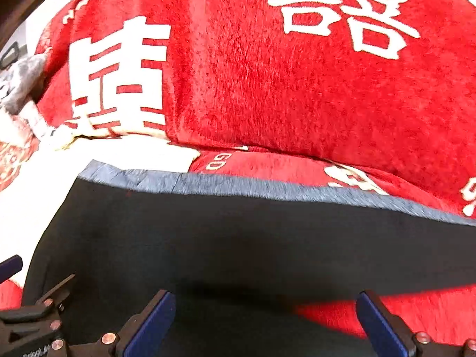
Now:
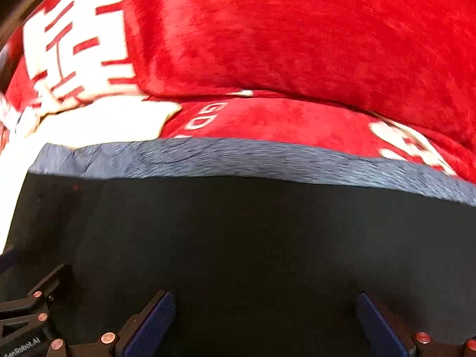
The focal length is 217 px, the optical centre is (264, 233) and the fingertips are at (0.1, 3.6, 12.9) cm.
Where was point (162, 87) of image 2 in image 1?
[187, 137]
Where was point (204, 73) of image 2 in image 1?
[218, 132]
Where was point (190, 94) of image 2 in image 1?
[207, 145]
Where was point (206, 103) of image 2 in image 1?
[217, 153]
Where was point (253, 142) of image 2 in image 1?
[251, 178]
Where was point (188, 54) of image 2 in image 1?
[208, 116]
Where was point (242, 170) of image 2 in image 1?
[248, 192]
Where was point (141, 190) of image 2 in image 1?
[181, 204]
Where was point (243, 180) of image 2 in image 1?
[249, 198]
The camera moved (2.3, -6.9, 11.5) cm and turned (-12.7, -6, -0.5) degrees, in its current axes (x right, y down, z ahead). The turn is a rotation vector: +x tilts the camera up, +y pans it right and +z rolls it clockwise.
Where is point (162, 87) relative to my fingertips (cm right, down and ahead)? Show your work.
Match in image 1: (187, 137)
Lens distortion: too large to triangulate
Estimated depth ≈ 20.1 cm
Right of the camera ≈ -12.7 cm
Down from the camera ≈ -18.1 cm
Offset = (right, down, depth) - fingertips = (-12.7, -18.1, 20.1) - (0.1, 3.6, 12.9) = (-12.8, -21.7, 7.2) cm
Would the fingertips close on that exact spot? no
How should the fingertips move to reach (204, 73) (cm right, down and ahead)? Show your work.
Match in image 1: (218, 132)
Lens distortion: too large to triangulate
Estimated depth ≈ 18.2 cm
Right of the camera ≈ -6.6 cm
Down from the camera ≈ -17.4 cm
Offset = (right, down, depth) - fingertips = (-6.6, -17.4, 18.2) - (0.1, 3.6, 12.9) = (-6.7, -21.0, 5.3) cm
Would the fingertips close on that exact spot? no
